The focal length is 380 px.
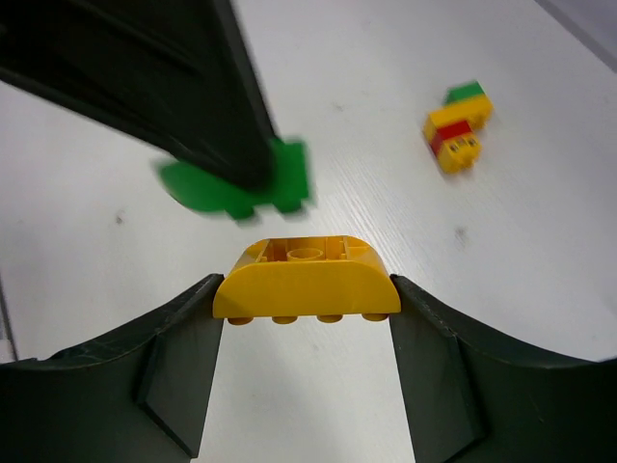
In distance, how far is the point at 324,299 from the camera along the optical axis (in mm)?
125

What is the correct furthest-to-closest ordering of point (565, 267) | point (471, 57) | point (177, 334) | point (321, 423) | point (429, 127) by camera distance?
point (471, 57), point (429, 127), point (565, 267), point (321, 423), point (177, 334)

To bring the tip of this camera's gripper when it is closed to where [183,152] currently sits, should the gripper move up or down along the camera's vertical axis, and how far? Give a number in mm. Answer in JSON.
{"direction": "up", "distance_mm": 42}

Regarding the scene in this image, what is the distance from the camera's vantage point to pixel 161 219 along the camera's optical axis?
1.329ft

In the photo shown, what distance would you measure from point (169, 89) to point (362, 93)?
0.375 metres

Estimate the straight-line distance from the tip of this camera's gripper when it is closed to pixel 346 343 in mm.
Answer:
215

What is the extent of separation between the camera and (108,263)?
0.393 metres

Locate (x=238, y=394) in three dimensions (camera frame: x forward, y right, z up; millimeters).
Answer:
(337, -59, -147)

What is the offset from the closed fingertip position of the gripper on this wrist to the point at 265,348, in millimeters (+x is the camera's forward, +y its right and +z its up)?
(200, -36, -88)

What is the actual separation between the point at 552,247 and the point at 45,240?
1.707ft

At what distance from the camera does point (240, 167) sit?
108 millimetres

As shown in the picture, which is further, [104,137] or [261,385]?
[104,137]

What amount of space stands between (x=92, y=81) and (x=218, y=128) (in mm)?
33

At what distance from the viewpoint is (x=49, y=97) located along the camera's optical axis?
90 mm

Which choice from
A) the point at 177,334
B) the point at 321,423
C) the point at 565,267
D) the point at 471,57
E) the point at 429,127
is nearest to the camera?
the point at 177,334

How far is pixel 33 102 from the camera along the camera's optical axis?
1.579ft

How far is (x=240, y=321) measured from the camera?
13.1 cm

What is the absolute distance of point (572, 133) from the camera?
0.396 meters

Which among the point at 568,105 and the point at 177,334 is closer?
the point at 177,334

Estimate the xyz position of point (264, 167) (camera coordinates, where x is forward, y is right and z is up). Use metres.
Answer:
(0.109, -0.012, 0.018)

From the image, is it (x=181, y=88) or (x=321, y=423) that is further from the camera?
(x=321, y=423)

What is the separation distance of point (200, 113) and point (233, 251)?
0.292m

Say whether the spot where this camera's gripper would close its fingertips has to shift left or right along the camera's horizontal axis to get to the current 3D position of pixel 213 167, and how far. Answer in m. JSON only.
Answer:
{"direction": "left", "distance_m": 0.026}

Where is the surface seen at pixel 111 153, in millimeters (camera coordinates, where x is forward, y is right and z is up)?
(442, -227, 89)

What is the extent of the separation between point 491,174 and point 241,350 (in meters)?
0.304

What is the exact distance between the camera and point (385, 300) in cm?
12.3

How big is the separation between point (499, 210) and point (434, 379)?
0.331 metres
